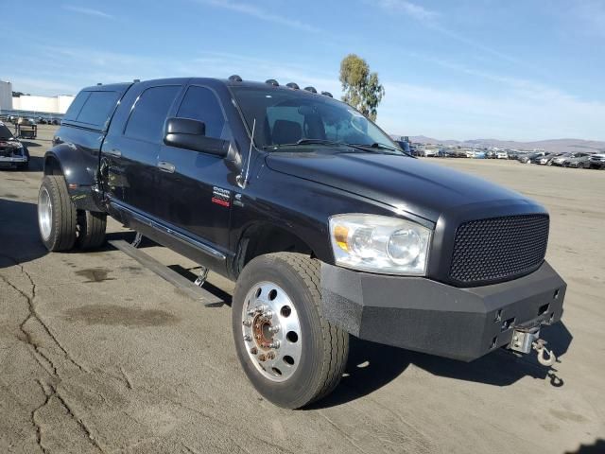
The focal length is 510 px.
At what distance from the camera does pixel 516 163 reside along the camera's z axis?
5762 centimetres

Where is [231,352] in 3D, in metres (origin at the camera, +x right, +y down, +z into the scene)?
(-0.52, 0.91, 3.73)

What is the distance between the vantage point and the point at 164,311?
4.43 metres

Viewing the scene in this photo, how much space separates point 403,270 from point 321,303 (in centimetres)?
45

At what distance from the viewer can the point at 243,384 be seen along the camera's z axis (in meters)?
3.26

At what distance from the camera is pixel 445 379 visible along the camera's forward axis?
363 centimetres

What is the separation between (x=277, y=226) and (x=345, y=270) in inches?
24.2

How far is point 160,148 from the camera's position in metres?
4.25

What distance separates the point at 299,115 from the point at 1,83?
68135 mm

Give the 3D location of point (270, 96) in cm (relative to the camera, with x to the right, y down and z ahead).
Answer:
(-25, -101, 399)

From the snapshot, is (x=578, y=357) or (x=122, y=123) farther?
(x=122, y=123)

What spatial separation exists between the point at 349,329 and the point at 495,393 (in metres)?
1.54

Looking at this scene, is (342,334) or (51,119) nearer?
(342,334)

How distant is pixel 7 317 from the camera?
13.2 ft

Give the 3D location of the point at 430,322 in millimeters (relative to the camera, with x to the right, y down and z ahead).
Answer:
(628, 466, 2521)

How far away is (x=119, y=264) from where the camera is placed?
5.78m

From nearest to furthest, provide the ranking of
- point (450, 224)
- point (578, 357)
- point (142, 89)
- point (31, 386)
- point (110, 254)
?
point (450, 224)
point (31, 386)
point (578, 357)
point (142, 89)
point (110, 254)

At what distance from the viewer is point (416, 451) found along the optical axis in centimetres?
271

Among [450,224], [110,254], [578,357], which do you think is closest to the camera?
[450,224]

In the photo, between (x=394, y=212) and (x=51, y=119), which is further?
(x=51, y=119)

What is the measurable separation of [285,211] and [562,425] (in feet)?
6.96

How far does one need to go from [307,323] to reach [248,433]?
2.21 ft

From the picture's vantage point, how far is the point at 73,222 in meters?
5.74
